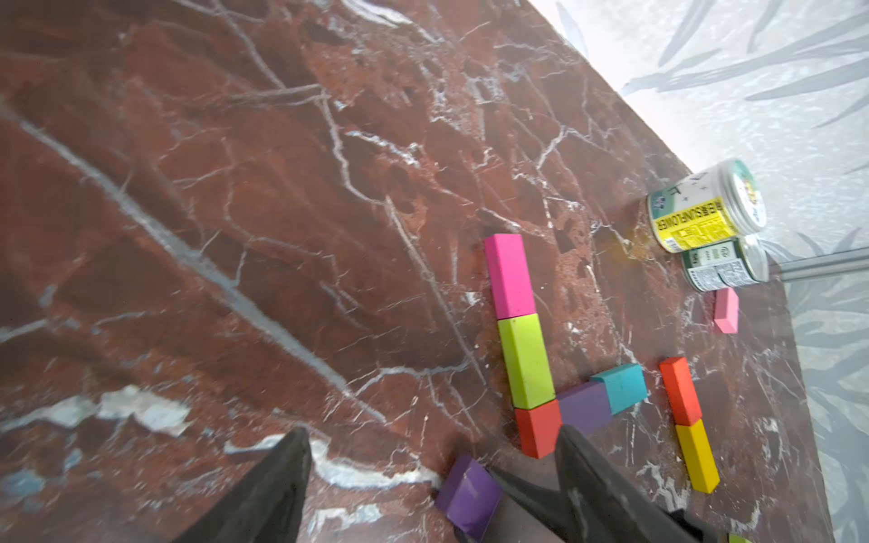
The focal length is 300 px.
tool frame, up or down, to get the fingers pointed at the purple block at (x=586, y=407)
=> down
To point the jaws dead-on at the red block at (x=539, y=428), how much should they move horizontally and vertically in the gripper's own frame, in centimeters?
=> right 7.4, then down 9.8
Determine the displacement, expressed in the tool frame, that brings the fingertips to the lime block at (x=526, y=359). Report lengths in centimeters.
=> right 6.8, then down 6.5, then forward 10.6
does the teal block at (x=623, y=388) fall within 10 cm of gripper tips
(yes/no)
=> No
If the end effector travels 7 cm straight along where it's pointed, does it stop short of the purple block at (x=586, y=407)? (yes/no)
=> Yes
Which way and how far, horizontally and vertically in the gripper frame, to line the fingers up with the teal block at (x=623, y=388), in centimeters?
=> right 16.9, then down 11.9
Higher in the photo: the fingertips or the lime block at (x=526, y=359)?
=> The lime block at (x=526, y=359)
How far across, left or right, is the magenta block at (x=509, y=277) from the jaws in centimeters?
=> right 5.8
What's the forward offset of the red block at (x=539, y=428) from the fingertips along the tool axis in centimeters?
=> 8.0
